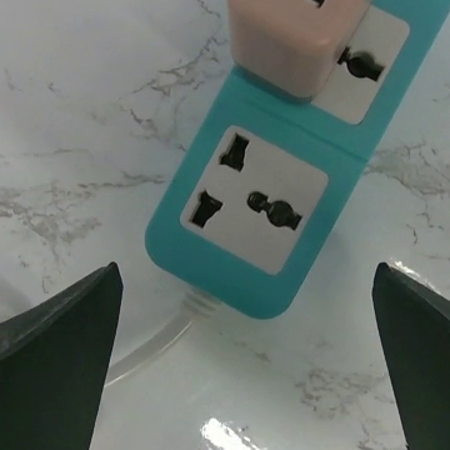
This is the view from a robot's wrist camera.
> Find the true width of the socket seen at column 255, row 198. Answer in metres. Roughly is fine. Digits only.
0.03
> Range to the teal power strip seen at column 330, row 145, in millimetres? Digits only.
141
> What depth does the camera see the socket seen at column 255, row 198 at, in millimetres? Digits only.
142
